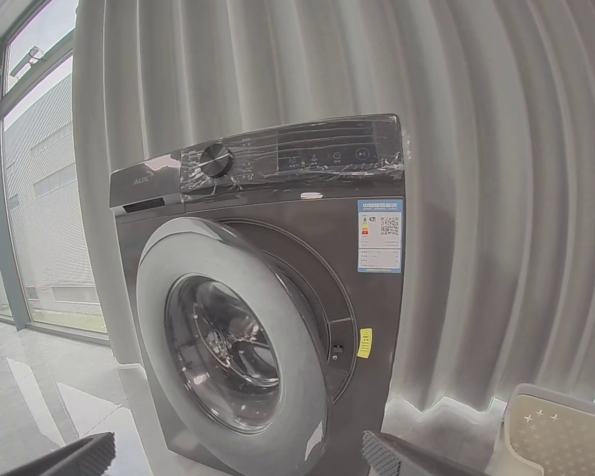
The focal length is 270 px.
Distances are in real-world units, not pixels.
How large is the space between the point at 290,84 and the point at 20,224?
2.311 m

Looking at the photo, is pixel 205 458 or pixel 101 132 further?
pixel 101 132

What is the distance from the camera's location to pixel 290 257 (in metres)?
0.445

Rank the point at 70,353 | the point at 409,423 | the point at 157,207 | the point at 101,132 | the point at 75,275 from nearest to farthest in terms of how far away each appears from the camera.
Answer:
1. the point at 157,207
2. the point at 409,423
3. the point at 101,132
4. the point at 70,353
5. the point at 75,275

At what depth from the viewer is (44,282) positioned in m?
1.493

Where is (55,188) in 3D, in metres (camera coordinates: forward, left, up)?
(1.334, 1.557, 0.424)

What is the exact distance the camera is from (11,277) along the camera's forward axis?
58.73 inches

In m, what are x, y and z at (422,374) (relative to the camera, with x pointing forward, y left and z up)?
(0.839, -0.461, -0.452)

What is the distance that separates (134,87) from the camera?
91.2 centimetres

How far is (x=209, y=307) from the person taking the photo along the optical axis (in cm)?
53.4

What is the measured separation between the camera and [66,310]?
1469mm

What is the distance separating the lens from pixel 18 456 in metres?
0.379

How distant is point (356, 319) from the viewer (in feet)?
1.396

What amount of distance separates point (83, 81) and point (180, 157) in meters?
1.053

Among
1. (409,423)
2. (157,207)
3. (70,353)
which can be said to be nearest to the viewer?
(157,207)

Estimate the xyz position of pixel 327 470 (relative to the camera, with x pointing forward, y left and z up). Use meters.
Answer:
(0.456, -0.094, -0.503)

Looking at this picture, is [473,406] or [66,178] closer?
[473,406]

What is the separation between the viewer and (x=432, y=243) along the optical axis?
2.703ft

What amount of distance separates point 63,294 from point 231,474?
1846mm

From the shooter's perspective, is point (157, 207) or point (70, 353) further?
point (70, 353)

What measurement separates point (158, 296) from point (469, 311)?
0.953 metres

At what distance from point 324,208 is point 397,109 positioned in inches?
22.20

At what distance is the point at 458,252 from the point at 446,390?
0.533m
